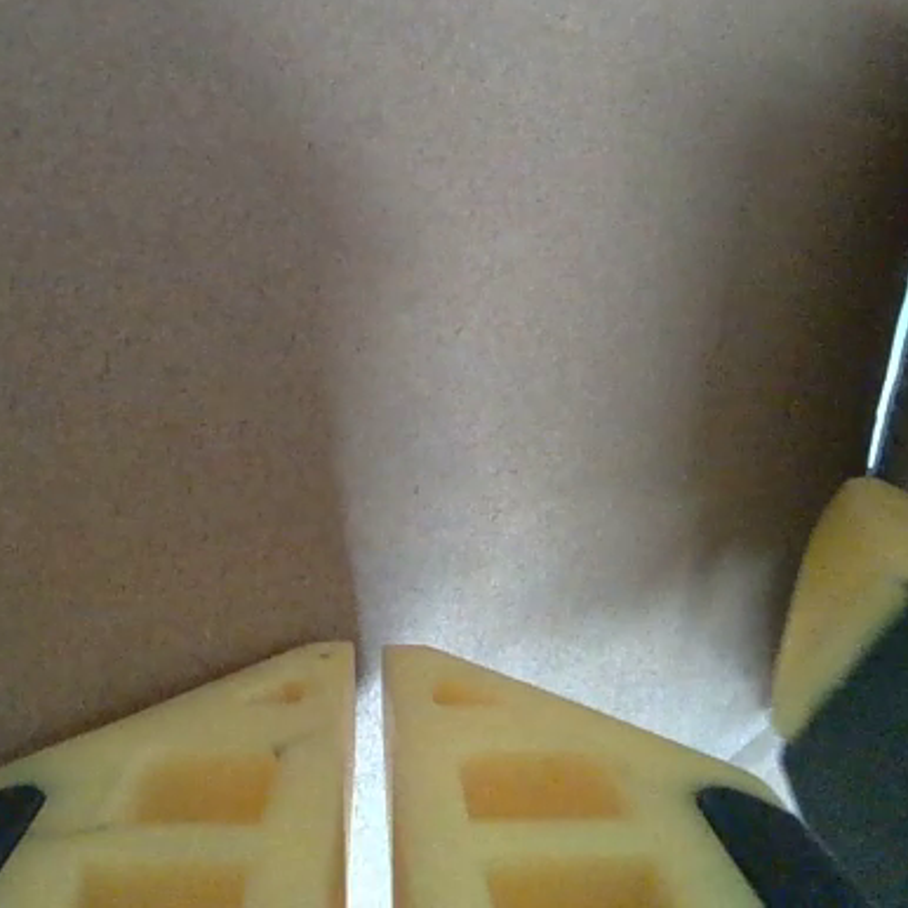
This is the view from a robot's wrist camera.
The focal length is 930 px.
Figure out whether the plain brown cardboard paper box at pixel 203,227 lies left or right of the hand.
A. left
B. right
A
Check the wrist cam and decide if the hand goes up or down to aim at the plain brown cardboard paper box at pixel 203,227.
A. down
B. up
B
